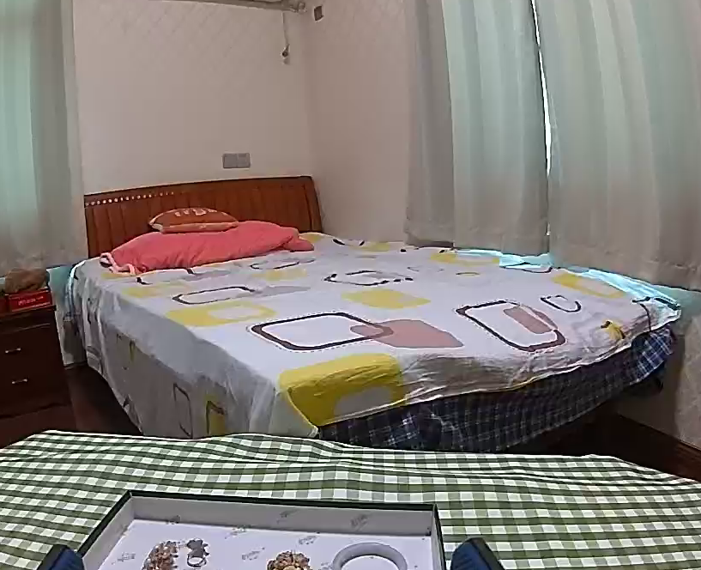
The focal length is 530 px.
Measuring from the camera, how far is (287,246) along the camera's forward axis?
2.56 meters

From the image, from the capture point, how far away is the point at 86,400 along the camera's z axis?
2121mm

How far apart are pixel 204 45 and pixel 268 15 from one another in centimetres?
49.0

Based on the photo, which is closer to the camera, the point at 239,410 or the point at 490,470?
the point at 490,470

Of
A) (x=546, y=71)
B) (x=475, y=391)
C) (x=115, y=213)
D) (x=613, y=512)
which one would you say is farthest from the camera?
(x=115, y=213)

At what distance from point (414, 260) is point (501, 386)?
1129 mm

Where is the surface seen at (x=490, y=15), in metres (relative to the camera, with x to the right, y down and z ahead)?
(0.597, -1.124, 1.907)

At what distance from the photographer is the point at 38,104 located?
215.8cm

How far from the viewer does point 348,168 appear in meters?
2.97

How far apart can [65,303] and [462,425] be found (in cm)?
212.8

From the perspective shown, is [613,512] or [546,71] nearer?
[613,512]

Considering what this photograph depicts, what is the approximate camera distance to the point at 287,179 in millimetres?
3134

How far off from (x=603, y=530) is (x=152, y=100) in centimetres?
284.5

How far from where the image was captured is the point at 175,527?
0.48 m

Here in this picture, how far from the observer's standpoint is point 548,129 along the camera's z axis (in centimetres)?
188.8

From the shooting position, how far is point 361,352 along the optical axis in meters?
0.88

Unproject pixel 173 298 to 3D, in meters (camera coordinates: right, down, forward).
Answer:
(-0.493, 0.028, 1.423)

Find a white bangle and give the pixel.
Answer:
[369,568]
